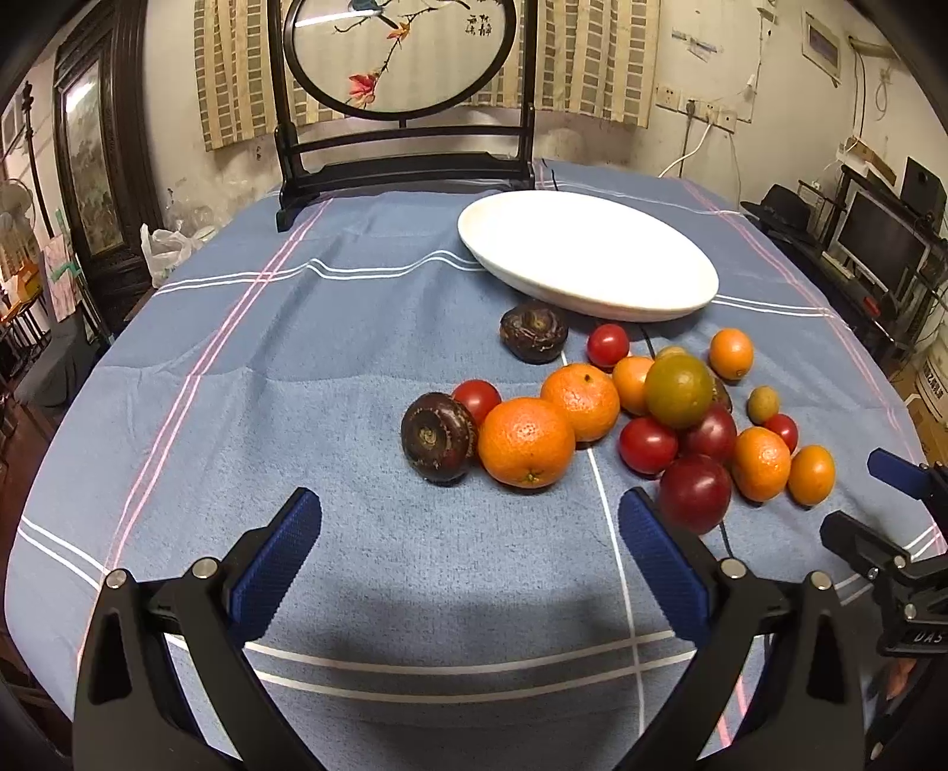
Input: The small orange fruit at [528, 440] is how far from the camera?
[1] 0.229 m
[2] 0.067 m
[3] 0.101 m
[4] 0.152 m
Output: 4
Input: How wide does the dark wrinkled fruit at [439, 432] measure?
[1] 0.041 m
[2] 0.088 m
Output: 1
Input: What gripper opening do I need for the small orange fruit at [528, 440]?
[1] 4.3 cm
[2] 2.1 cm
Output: 1
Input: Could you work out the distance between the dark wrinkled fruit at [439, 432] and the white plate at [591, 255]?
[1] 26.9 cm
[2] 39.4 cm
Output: 1
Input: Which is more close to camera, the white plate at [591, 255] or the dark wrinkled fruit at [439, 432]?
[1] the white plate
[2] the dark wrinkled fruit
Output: 2
